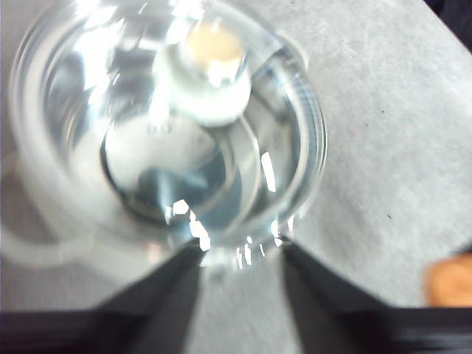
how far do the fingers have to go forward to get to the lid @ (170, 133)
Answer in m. 0.235m
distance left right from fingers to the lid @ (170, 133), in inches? left 2.9in
